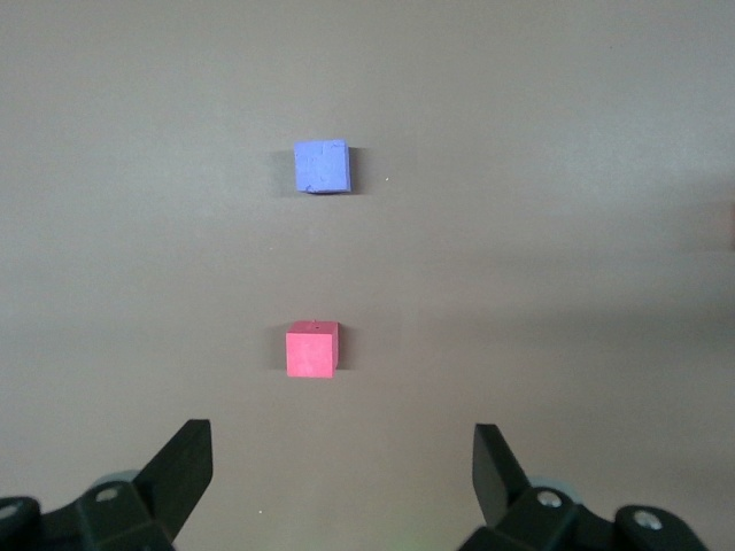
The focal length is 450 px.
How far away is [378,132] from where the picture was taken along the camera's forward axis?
0.581 meters

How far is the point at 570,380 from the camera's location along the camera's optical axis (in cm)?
62.0

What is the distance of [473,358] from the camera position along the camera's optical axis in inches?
24.47

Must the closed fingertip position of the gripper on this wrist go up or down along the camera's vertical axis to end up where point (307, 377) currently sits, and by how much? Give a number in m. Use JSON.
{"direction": "down", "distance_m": 0.077}

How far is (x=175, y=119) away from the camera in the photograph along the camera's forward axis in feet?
1.936

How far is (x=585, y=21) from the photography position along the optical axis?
54.8 cm

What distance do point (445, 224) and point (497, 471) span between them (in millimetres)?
495

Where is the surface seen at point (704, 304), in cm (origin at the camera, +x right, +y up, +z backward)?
(45.0, -3.3, -59.5)

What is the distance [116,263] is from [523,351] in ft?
1.915

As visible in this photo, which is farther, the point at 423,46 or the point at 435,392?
the point at 435,392

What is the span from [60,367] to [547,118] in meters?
0.769

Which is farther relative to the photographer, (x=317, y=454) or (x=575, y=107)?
(x=317, y=454)

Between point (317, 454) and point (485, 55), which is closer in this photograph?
point (485, 55)

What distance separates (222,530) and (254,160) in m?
0.562

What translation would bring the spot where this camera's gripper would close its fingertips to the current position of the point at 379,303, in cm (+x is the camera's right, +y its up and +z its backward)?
(2.2, 3.0, -45.2)

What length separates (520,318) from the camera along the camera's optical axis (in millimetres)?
610

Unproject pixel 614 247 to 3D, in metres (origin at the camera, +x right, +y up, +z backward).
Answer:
(0.325, 0.044, -0.589)

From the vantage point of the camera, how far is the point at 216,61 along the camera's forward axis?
57.6cm

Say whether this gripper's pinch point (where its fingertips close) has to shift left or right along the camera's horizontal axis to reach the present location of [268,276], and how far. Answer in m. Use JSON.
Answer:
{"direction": "left", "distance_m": 0.132}

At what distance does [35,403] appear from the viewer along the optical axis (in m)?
0.663

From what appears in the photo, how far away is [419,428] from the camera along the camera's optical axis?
2.105ft

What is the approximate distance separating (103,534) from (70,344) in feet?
2.232

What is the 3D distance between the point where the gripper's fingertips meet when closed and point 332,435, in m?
0.515

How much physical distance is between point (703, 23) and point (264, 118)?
21.97 inches

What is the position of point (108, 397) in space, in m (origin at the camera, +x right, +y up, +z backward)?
(-0.391, -0.175, -0.657)
